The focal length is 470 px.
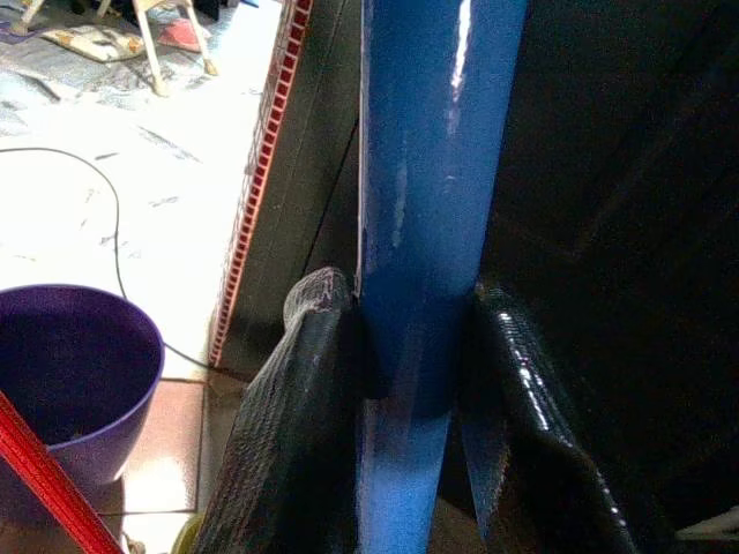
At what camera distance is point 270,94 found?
743mm

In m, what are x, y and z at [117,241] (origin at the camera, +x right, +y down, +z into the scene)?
(-0.680, -0.079, 1.251)

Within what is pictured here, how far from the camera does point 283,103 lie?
2.332 feet

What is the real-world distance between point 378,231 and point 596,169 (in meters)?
0.632

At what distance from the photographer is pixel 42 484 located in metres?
0.358

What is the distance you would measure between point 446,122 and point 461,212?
14 millimetres

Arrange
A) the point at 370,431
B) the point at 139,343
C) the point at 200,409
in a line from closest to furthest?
the point at 370,431 → the point at 139,343 → the point at 200,409

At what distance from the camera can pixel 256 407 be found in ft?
0.212

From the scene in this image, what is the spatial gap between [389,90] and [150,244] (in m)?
1.365

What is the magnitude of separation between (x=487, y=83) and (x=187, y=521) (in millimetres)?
926

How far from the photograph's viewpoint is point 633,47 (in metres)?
0.550

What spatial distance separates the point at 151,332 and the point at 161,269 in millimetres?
555

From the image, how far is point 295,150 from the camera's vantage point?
0.755m

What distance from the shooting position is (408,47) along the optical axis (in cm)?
6.4

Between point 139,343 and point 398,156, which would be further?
point 139,343

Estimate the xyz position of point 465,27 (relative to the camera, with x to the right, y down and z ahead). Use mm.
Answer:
(13, -33, 63)

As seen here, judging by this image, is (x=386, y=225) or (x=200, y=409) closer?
(x=386, y=225)

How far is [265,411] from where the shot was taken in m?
0.063

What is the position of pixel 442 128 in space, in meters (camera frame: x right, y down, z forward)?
(0.010, -0.021, 0.068)

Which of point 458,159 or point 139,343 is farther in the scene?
point 139,343

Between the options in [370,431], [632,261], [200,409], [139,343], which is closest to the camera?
[370,431]

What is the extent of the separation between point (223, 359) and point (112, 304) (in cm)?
33.1

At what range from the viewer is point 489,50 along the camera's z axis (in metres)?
0.066
